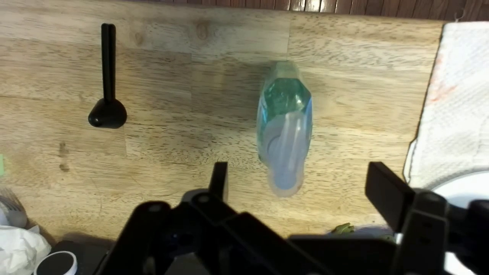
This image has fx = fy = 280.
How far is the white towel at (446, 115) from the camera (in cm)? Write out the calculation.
Physical size ≈ 15.9 cm
Opposite edges: (446, 24), (446, 177)
Size in pixels = 177 - 24 = 153 px
Distance = focal length × physical size / size in pixels = 280 × 15.9 / 153 = 29.1 cm
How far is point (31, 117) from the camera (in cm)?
33.8
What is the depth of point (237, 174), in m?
0.337
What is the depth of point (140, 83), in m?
0.308
